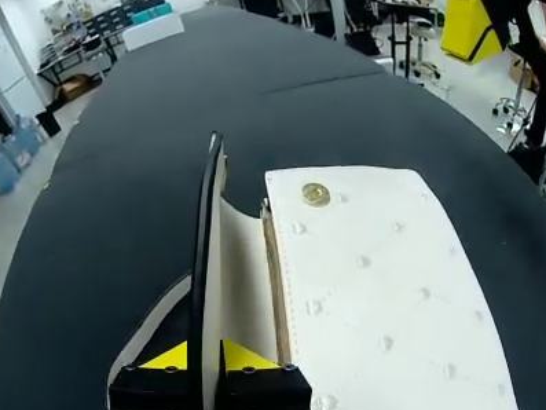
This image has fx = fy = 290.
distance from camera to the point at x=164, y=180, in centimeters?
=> Close to 34.5 centimeters.
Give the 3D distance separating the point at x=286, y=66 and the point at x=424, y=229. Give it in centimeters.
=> It's about 50.7 centimeters.
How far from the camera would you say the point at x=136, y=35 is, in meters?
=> Close to 1.209 meters.
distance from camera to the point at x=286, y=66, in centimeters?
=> I'd estimate 57.2 centimeters.
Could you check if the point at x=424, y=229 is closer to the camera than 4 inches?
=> No.
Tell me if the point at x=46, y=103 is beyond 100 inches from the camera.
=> Yes.
